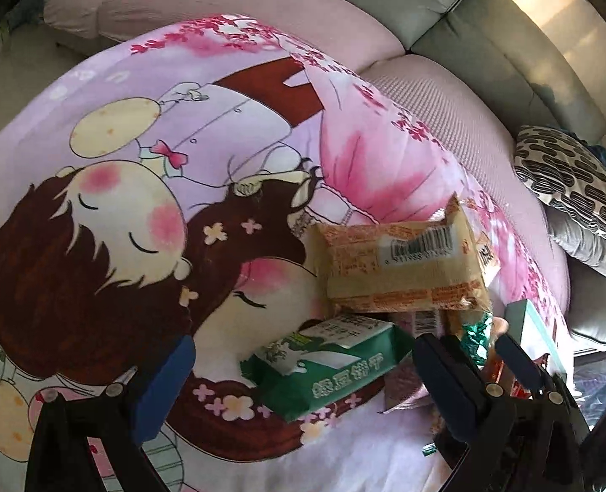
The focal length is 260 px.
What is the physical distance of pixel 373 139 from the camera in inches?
8.98

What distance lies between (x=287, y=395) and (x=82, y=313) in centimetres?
11.5

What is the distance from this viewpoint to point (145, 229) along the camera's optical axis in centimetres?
12.6

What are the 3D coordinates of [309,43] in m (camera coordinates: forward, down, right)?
(0.326, -0.332, 0.010)

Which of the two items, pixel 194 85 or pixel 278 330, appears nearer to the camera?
pixel 278 330

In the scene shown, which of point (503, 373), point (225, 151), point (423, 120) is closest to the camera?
point (225, 151)

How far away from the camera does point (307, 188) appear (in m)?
0.18

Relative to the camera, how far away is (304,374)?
0.10 meters

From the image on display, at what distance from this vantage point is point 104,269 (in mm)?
110

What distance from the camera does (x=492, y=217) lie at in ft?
0.93

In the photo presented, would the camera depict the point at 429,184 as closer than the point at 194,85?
No

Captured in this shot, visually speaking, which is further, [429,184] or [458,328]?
[429,184]

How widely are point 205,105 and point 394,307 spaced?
18.5 cm

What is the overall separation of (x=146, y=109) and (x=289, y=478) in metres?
0.26

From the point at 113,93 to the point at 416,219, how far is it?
28.1cm

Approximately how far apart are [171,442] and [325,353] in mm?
98

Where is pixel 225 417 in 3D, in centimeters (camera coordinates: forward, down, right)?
(11.1, 9.1, -4.2)

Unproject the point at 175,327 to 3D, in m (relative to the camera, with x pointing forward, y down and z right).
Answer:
(0.120, 0.042, -0.068)

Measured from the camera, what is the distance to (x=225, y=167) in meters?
0.15

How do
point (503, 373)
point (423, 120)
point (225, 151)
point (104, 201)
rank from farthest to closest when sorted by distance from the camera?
point (423, 120) > point (503, 373) > point (225, 151) > point (104, 201)

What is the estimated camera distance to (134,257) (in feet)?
0.39

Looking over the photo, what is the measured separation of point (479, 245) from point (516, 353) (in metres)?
0.09

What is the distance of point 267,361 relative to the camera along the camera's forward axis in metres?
0.11
